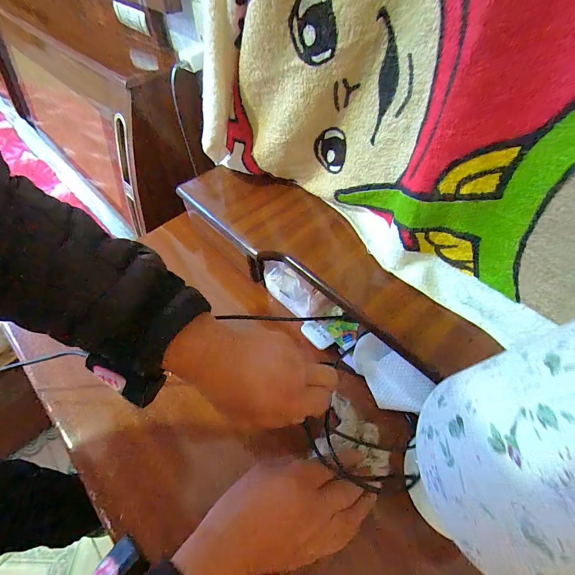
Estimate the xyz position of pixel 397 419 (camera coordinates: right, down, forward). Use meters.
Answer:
(0.127, 0.153, 0.357)

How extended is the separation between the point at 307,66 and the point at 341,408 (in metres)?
0.379

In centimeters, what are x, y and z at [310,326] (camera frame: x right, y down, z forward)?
(3.1, 5.4, 43.1)

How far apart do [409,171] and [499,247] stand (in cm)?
11.4

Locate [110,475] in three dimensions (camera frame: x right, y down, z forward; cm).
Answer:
(-20.1, 21.4, 35.3)

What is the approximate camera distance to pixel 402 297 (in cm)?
36.5

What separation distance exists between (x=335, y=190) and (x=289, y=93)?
5.10 inches

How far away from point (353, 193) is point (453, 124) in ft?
0.499

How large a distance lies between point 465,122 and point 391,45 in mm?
100

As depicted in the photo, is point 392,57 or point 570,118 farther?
point 392,57

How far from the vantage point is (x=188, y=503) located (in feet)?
1.084

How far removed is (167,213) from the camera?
707 millimetres

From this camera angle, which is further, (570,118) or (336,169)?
(336,169)

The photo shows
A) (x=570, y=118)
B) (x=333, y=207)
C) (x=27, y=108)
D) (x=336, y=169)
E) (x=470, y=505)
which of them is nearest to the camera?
(x=470, y=505)

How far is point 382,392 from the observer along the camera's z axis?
0.365 m

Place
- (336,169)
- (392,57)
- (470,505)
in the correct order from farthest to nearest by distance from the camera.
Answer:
(336,169), (392,57), (470,505)

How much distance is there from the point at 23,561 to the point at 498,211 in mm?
1308

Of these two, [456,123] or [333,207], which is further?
[333,207]

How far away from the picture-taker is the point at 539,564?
0.517 ft

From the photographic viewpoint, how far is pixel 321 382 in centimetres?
29.4

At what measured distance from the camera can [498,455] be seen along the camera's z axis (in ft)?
0.543

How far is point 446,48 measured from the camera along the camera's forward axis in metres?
0.236

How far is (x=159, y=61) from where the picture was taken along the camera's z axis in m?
0.598
